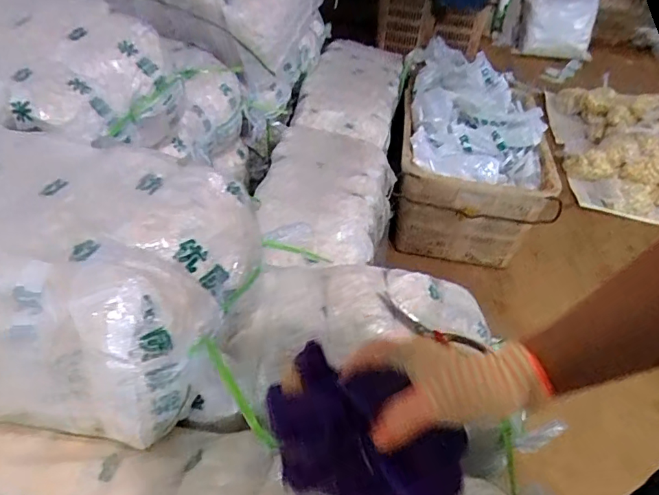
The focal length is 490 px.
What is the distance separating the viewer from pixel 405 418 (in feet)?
1.16

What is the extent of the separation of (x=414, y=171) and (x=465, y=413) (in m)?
1.18

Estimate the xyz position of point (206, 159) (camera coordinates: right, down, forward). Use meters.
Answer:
(-0.297, -0.211, 1.172)

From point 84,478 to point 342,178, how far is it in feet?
2.71

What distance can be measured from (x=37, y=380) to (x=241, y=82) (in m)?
0.94

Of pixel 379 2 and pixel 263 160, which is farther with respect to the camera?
pixel 379 2

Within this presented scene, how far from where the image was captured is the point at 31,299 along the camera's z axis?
391 millimetres

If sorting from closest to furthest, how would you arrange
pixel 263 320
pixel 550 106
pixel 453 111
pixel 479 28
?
pixel 263 320 < pixel 453 111 < pixel 479 28 < pixel 550 106

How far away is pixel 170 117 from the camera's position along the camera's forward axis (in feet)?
2.82

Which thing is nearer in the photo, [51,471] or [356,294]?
[51,471]

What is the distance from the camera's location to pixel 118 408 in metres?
0.44

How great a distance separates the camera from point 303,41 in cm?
133.1

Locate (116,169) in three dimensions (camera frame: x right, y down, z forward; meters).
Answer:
(-0.228, -0.084, 0.521)

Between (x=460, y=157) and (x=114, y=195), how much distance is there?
1.21m

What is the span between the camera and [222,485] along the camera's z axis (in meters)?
0.45

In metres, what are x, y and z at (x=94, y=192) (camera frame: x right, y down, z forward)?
(-0.235, -0.055, 0.487)

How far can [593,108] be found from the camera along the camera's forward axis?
2.44 meters

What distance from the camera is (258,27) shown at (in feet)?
3.90

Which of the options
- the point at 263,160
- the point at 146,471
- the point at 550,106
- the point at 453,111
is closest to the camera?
the point at 146,471

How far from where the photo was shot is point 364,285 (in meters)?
0.69

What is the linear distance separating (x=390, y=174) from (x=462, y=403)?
102.3 centimetres

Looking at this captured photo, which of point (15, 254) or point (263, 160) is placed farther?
point (263, 160)

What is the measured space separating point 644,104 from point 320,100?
5.430 feet
